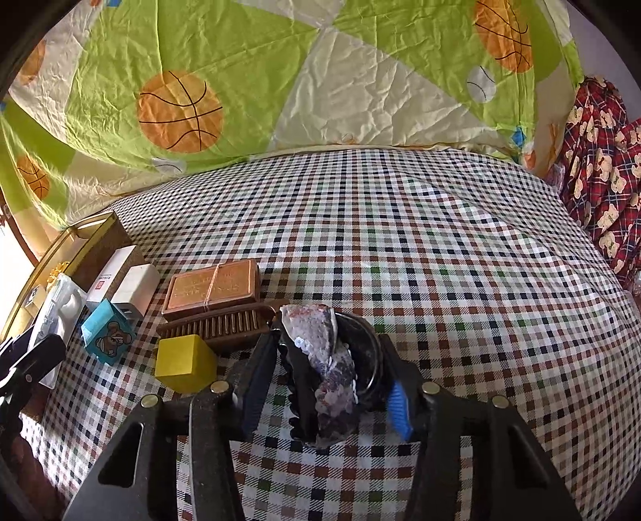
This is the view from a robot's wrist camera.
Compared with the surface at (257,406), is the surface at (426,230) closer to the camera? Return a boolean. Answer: False
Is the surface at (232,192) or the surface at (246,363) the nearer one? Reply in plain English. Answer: The surface at (246,363) is nearer the lens.
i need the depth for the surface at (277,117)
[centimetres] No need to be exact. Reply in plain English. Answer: It's 30 cm away.
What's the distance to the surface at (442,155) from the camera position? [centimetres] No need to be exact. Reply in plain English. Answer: Close to 32 cm.
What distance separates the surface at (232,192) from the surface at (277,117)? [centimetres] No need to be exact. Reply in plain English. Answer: About 13 cm.
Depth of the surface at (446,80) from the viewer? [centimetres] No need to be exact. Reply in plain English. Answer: The surface at (446,80) sits about 25 cm away.
